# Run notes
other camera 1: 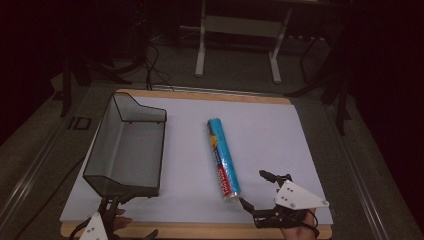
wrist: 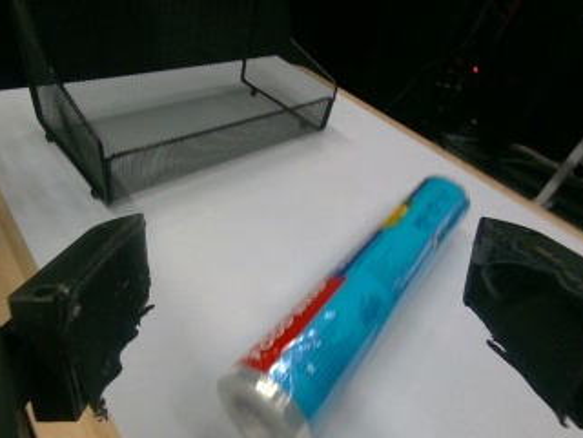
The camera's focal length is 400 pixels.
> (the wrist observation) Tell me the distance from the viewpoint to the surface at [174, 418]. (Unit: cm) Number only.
23.9
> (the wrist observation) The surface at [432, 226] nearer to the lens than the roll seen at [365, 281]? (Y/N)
N
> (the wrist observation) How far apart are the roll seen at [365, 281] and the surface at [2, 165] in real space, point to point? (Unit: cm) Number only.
35.9
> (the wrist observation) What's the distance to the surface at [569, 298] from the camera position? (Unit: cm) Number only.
6.9
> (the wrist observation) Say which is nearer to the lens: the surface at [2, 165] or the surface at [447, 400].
surface at [447, 400]
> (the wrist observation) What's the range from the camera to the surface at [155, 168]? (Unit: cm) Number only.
36.8
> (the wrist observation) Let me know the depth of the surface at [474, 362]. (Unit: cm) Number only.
31.8
